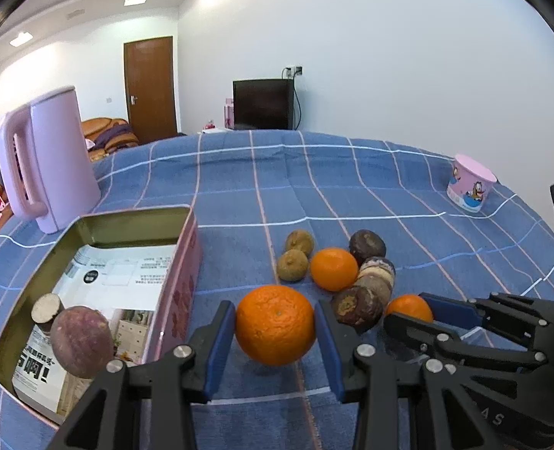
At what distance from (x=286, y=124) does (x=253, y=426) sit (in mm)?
1678

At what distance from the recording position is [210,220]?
26.7cm

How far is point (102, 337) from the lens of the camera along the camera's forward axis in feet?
0.337

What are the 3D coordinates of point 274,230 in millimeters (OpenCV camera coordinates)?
(-3, 6, 253)

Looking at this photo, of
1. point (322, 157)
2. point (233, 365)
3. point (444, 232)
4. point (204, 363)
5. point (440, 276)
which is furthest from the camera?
point (322, 157)

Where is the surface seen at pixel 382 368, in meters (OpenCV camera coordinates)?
(0.036, 0.047, 0.062)

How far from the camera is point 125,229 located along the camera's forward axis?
21.0cm

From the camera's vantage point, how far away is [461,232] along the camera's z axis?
0.865ft

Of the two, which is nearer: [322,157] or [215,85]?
[322,157]

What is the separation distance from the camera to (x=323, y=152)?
0.387m

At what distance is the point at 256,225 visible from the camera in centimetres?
26.0

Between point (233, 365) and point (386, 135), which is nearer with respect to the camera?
point (233, 365)

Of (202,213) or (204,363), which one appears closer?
(204,363)

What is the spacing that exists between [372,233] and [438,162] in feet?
1.168

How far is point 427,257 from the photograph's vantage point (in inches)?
8.76

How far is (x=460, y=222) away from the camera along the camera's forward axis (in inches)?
11.67

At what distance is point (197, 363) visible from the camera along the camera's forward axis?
0.068m

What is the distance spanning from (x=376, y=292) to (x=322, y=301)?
64mm

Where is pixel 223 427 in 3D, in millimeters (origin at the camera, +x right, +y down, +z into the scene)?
(-30, 113, 93)

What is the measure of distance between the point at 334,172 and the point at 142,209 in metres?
0.299

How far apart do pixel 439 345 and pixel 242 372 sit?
115mm

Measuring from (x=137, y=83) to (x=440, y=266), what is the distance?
4.441 meters

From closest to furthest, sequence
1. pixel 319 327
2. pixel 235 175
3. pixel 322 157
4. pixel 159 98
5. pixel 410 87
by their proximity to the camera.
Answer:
1. pixel 319 327
2. pixel 235 175
3. pixel 322 157
4. pixel 410 87
5. pixel 159 98
